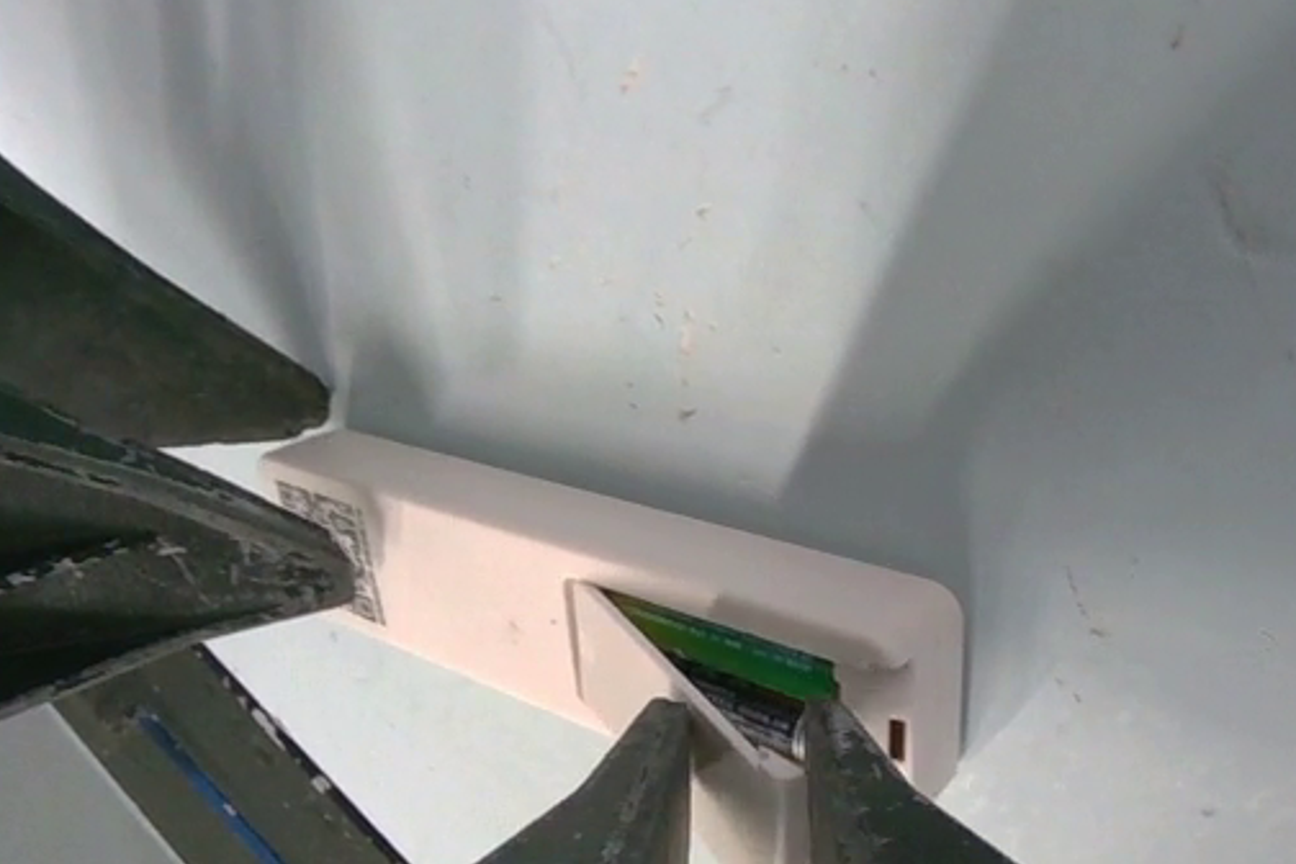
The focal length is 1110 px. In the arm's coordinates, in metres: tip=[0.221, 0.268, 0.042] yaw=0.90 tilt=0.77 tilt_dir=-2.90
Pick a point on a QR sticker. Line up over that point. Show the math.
QR sticker: pixel (338, 515)
Where the gripper would land: (768, 703)
Gap right in the picture ≈ -0.104 m
Gap up in the picture ≈ 0.002 m
Picture right, in the arm's axes = (cos(yaw), sin(yaw)) = (cos(0.90), sin(0.90)) = (0.622, 0.783)
Picture up, in the arm's axes = (-sin(yaw), cos(yaw)) = (-0.783, 0.622)
Move = gap right × picture right + gap up × picture up = -0.104 × (0.622, 0.783) + 0.002 × (-0.783, 0.622) = (-0.066, -0.080) m
Target = tip + move = (0.221, 0.268) + (-0.066, -0.080) = (0.155, 0.188) m
Distance to move = √((-0.066)² + (-0.080)²) = 0.104 m
Lined up already (within 0.02 m)? 0.104 ≥ 0.02, so no
